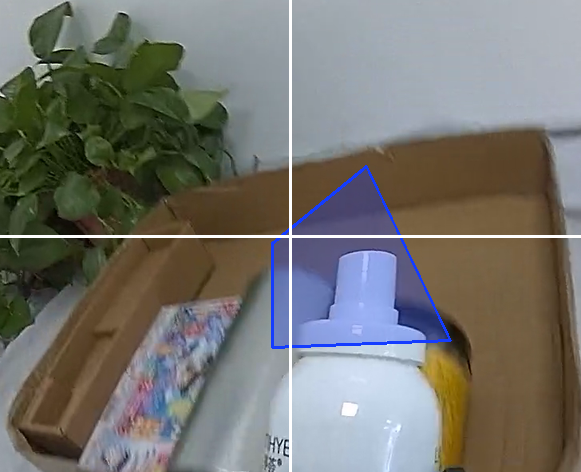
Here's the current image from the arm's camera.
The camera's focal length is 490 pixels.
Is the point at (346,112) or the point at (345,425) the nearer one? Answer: the point at (345,425)
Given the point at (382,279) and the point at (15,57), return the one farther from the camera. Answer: the point at (15,57)
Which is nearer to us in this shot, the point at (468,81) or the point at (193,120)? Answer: the point at (468,81)
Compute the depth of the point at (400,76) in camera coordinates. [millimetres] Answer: 609 millimeters
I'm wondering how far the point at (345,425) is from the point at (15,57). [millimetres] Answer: 956 millimeters
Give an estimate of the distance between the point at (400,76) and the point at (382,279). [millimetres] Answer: 554 millimeters
